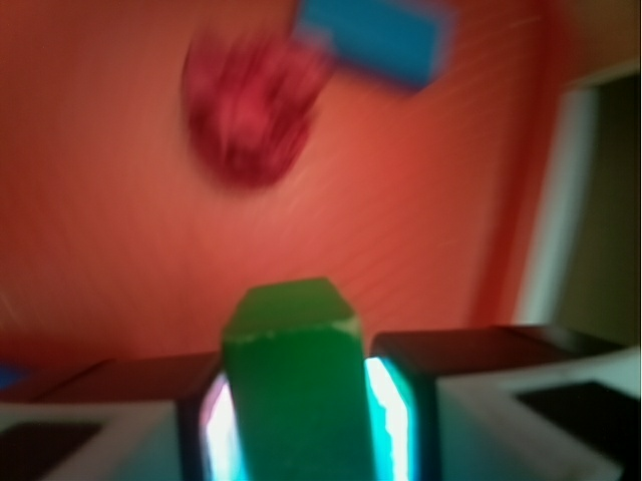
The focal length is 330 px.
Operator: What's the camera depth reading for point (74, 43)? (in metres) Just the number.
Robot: 0.114
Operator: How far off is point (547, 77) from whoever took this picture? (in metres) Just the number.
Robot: 0.160
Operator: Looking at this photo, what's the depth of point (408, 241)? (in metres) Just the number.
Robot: 0.151
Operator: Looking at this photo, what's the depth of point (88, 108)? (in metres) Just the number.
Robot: 0.118
